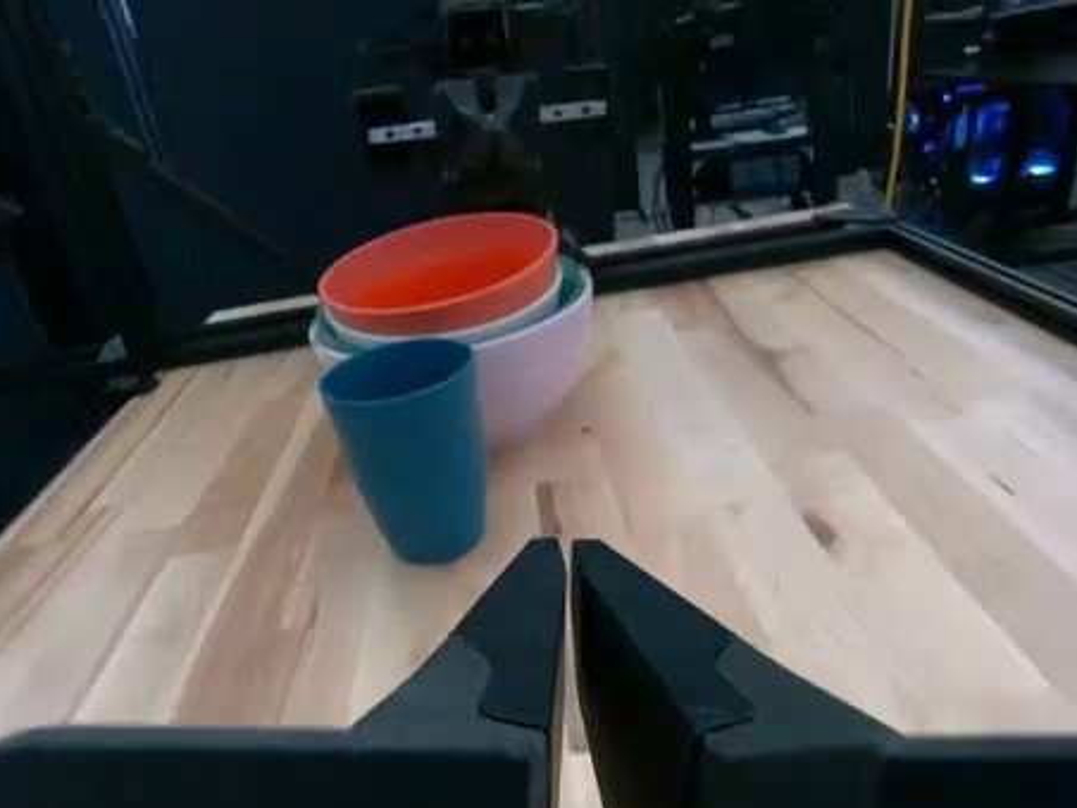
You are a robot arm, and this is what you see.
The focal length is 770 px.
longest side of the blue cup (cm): 11.5
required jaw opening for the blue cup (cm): 6.9
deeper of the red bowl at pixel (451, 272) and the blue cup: red bowl
